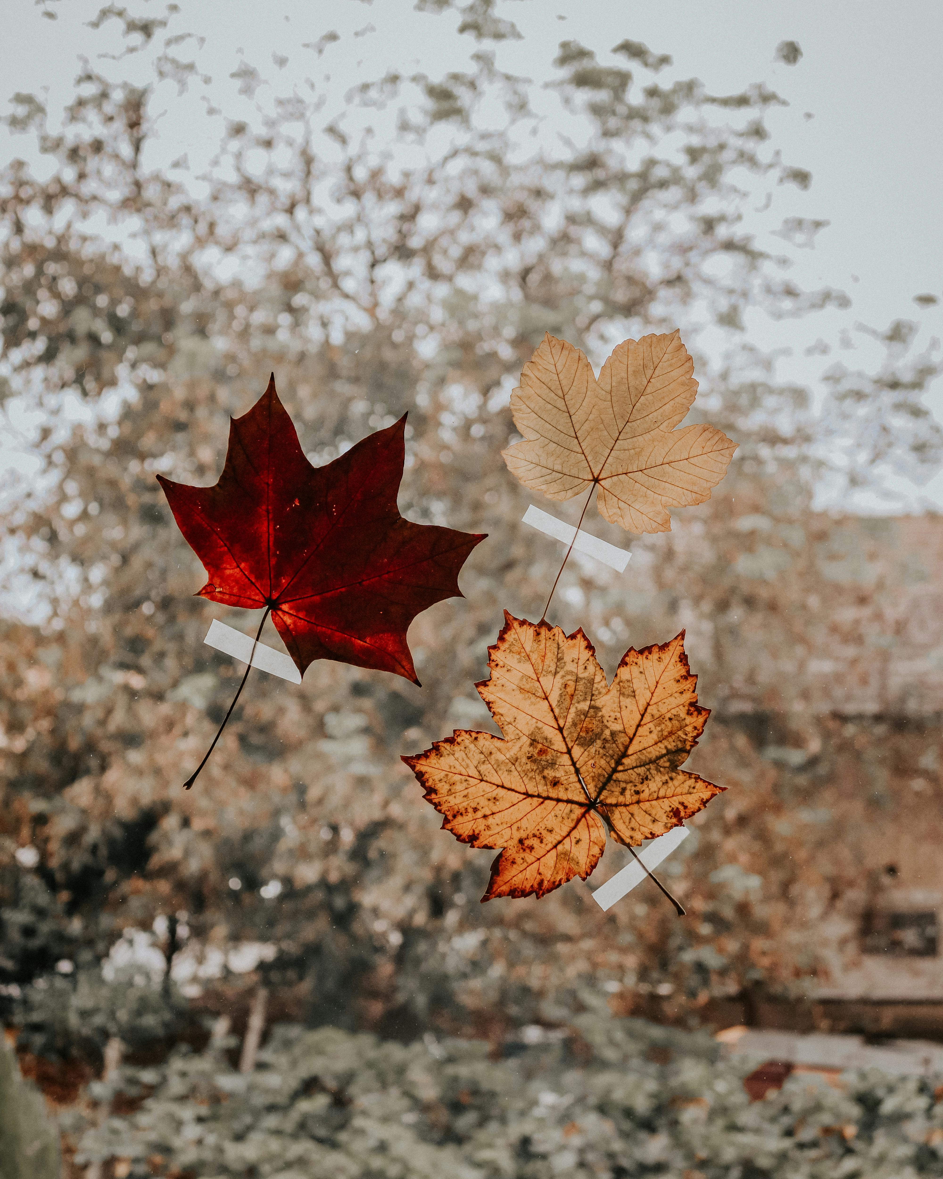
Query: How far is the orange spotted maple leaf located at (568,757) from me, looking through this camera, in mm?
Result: 453
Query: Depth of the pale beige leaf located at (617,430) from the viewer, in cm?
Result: 47.0
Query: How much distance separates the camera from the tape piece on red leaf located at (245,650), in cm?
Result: 45.8
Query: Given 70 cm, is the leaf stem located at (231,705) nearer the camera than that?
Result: Yes
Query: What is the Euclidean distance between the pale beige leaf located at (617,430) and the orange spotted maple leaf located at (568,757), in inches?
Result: 5.1
